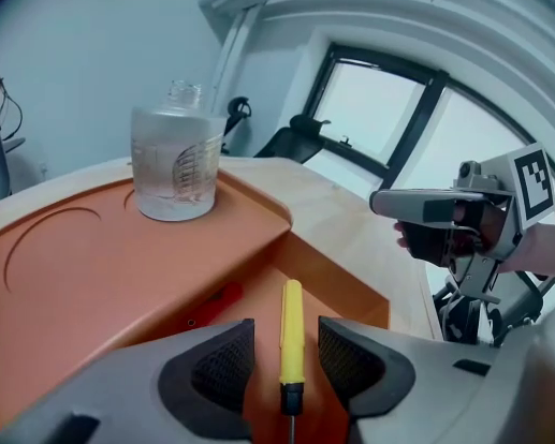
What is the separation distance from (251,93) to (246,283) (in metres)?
1.703

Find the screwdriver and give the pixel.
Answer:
(290, 328)

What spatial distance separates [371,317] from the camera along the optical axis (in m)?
0.127

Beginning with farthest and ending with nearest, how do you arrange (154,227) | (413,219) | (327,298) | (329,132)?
(329,132) → (327,298) → (413,219) → (154,227)

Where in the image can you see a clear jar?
[178,167]

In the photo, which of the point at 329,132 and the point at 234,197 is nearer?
the point at 234,197

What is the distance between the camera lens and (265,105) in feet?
4.085

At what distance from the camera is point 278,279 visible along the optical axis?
0.170 meters

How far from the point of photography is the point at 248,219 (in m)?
0.135

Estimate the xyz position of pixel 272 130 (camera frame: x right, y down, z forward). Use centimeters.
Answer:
(-4.7, -75.7, 126.3)

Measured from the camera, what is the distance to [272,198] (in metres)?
0.154

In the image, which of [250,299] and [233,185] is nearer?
[250,299]

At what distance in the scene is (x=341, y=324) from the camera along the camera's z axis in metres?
0.087

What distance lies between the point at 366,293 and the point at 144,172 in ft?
0.653

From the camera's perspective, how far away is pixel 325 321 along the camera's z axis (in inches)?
3.74

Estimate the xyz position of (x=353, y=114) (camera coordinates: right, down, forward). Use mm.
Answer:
(602, -888, 1131)

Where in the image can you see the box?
(348, 286)

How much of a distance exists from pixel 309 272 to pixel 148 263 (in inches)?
5.38

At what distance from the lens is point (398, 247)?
0.382 m

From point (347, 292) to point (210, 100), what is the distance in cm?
184.2
